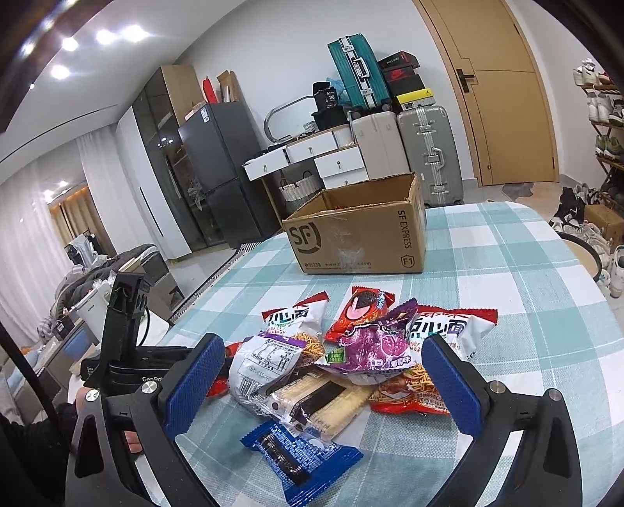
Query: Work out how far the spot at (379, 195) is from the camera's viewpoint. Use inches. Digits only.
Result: 18.4
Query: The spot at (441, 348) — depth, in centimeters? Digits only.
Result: 9.1
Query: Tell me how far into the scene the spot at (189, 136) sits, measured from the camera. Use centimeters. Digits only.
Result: 202.9
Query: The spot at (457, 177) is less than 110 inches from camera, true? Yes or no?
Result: yes
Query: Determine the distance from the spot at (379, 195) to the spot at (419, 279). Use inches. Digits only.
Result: 8.7
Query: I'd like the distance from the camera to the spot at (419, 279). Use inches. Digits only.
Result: 12.9
